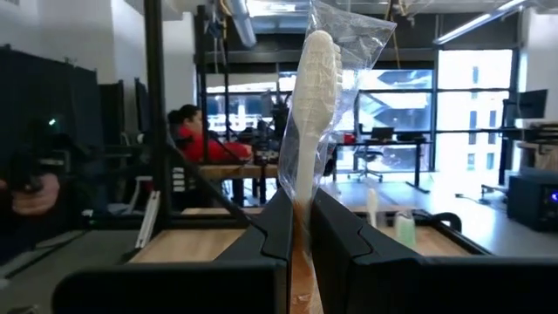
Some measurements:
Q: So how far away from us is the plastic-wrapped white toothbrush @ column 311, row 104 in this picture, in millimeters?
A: 99
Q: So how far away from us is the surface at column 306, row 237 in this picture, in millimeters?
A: 97
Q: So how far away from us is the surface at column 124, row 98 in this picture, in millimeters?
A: 3500
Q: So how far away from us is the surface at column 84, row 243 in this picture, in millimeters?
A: 690
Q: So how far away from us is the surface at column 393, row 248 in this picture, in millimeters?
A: 61
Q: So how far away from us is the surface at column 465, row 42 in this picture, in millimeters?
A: 4446
